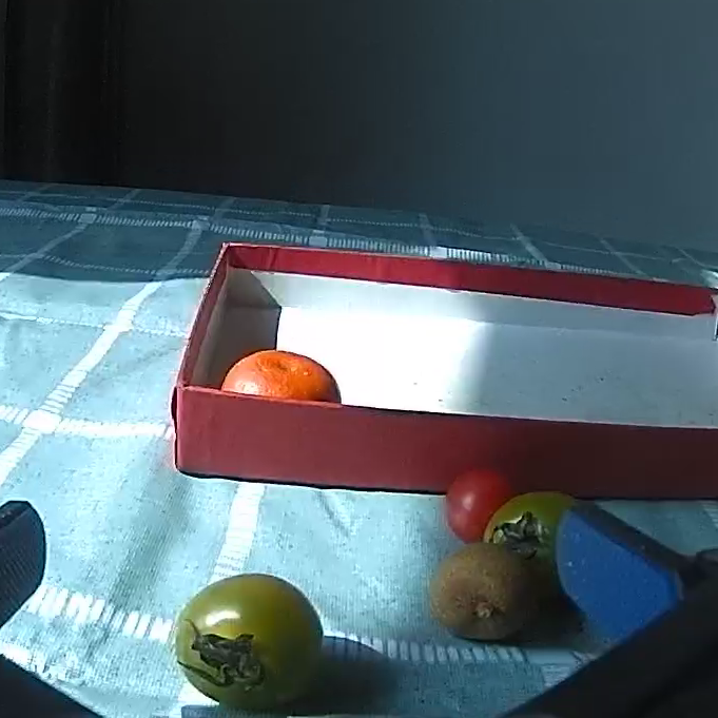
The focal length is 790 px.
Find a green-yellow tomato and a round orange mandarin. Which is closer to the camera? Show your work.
Green-yellow tomato: pixel (248, 657), depth ≈ 15.9 cm
Round orange mandarin: pixel (280, 379), depth ≈ 28.0 cm
Comparison: 15.9 < 28.0
Closer to the camera: green-yellow tomato
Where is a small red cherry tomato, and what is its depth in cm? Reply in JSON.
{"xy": [477, 499], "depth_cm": 24.4}
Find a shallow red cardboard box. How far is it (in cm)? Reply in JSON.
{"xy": [526, 454], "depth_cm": 26.8}
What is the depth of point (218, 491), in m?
0.267
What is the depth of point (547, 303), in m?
0.449
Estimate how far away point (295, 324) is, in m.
0.421
